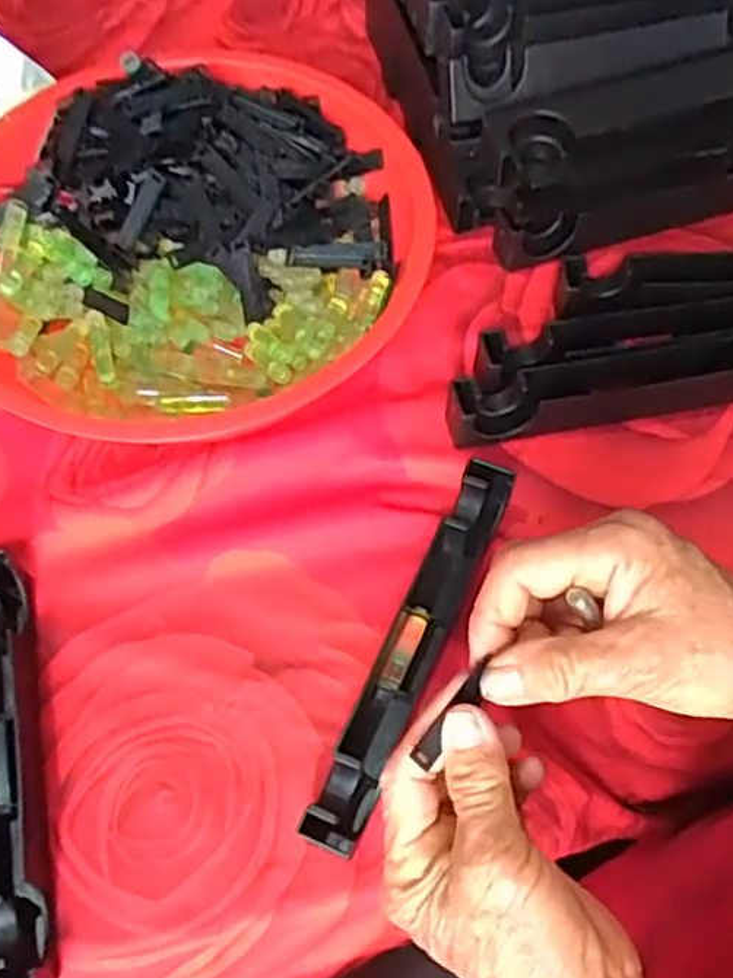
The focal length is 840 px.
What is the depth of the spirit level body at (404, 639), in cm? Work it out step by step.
Edge pixels: (499, 465), (322, 848)
Real size: about 19.5 cm
Size in pixels = sqrt((499 - 322)^2 + (848 - 465)^2) = 422 px
Depth = focal length * real size / size in pixels = 840 * 19.5 / 422 = 38.8 cm
